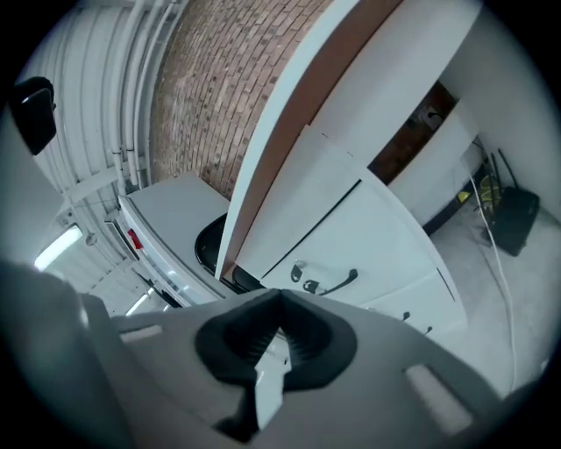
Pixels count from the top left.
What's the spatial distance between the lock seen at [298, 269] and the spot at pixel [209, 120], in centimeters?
Roughly 106.7 centimeters.
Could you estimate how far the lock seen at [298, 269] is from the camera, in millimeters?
203 millimeters, roughly.
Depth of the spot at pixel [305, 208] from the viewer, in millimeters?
About 172 millimeters from the camera.
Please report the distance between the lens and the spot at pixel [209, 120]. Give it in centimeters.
70.2 centimeters.
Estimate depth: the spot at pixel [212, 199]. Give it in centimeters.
Somewhere near 81.9 centimeters.
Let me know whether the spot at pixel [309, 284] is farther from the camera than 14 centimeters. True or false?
True
